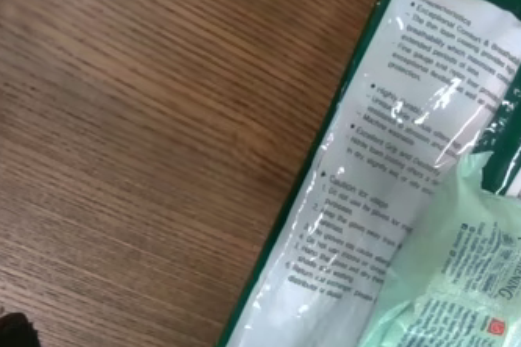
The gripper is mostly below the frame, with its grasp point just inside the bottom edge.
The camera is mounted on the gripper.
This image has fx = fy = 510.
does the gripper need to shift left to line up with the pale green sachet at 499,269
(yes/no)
no

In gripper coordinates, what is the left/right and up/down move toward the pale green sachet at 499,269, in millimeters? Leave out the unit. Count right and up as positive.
58, -22

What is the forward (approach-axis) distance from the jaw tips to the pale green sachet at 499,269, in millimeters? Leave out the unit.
49

